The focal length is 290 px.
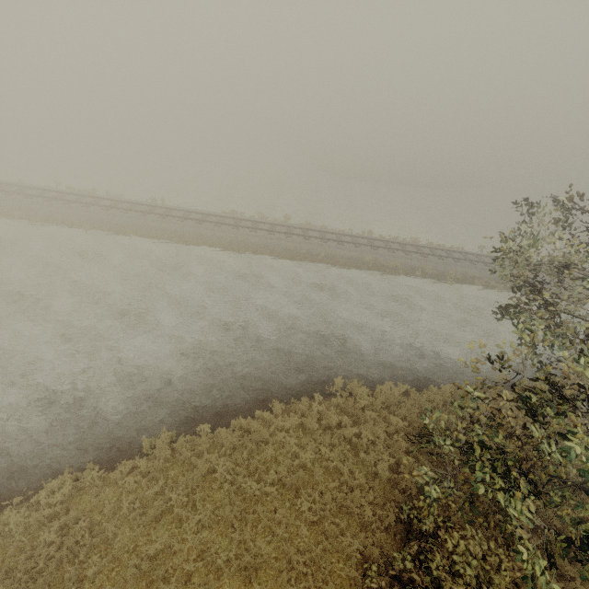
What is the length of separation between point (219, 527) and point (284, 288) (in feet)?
41.7

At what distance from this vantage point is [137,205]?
78.9ft

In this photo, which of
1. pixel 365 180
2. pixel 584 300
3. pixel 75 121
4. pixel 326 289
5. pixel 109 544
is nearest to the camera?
pixel 109 544

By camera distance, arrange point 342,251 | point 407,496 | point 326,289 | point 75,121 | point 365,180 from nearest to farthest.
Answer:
point 407,496, point 326,289, point 342,251, point 365,180, point 75,121

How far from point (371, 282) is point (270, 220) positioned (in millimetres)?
10988

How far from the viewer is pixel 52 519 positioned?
25.0 ft

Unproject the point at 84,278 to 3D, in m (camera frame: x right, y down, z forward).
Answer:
(-11.90, -0.91, 16.67)

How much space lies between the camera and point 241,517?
8.25 m

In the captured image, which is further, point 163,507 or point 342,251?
point 342,251

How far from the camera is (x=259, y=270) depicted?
66.3ft

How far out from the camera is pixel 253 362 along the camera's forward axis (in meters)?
13.2

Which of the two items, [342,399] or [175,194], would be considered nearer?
[342,399]

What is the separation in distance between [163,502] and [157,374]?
193 inches

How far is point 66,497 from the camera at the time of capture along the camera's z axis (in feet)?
26.1

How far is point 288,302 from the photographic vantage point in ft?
57.4

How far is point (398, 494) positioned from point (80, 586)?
27.7 feet

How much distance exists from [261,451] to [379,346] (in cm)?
822

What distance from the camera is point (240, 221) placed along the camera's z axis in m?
24.6

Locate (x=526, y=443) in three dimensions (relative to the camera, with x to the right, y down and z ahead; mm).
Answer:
(4590, 2935, 5816)

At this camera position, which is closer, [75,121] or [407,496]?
[407,496]

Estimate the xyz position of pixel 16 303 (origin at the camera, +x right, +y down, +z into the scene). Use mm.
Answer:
(-13493, 424, 14273)
